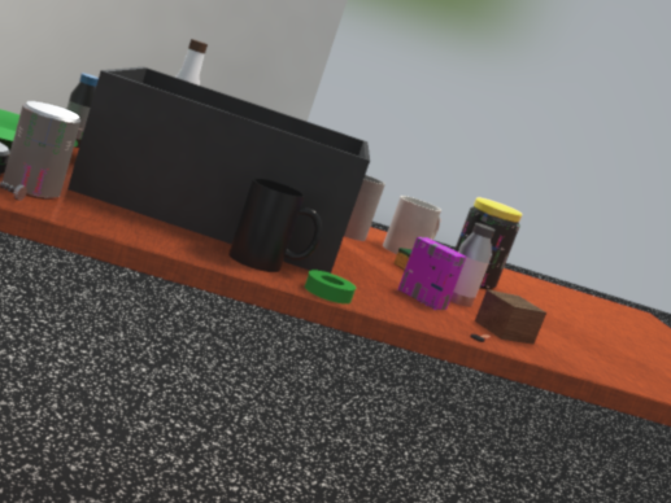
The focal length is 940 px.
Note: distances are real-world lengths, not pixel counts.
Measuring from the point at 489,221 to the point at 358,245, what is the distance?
0.22 m

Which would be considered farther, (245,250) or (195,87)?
(195,87)

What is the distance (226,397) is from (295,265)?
1.39 metres

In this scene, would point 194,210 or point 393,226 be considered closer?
point 194,210

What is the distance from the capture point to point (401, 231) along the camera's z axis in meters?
1.59

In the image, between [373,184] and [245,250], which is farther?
[373,184]

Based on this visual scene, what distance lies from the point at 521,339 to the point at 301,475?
1145 mm

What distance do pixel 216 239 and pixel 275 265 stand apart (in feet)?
0.38

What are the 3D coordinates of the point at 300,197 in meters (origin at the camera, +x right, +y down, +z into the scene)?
(-0.045, -0.069, 1.194)

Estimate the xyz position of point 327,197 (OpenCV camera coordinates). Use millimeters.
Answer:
(-11, -73, 1264)

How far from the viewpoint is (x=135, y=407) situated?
7.680 ft

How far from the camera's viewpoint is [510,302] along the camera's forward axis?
50.50 inches

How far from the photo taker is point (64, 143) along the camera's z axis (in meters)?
1.16

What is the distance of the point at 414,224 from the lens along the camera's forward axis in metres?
1.58

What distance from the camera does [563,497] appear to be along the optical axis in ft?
8.97

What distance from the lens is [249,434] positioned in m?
2.42

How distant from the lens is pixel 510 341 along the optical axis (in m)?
1.28
